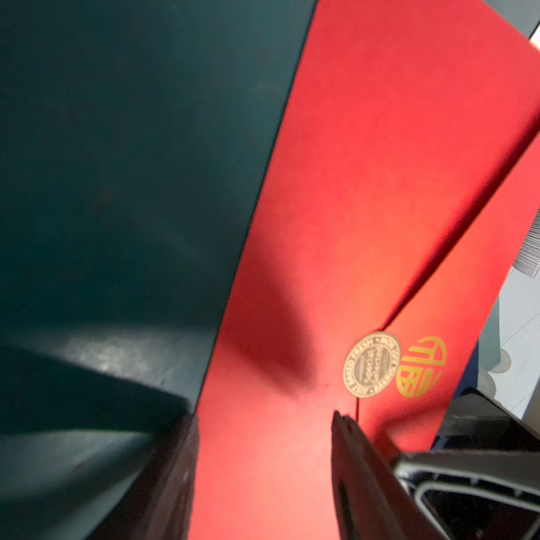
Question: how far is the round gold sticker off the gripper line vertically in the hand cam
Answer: 0.9cm up

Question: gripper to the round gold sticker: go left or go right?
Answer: Right

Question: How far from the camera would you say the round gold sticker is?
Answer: Approx. 10.8cm

